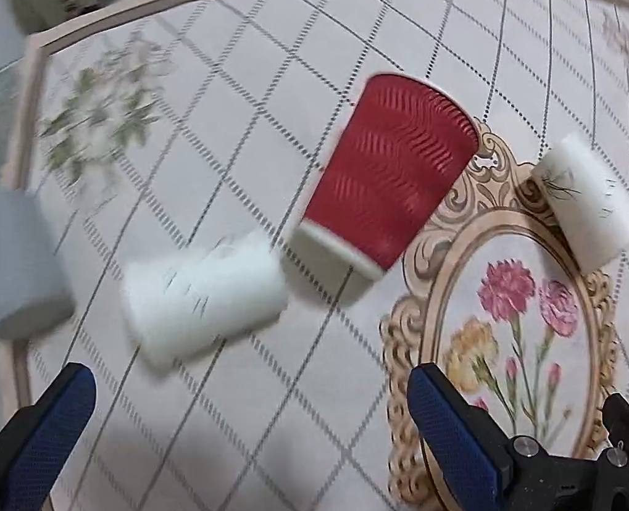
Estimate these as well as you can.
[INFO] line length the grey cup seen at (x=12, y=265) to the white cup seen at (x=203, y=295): 15.1 centimetres
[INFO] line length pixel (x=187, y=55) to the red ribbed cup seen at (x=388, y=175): 23.1 centimetres
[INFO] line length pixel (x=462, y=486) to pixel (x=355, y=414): 17.4 centimetres
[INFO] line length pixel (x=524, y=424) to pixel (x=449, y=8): 37.5 centimetres
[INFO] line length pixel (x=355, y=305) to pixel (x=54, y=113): 34.7 centimetres
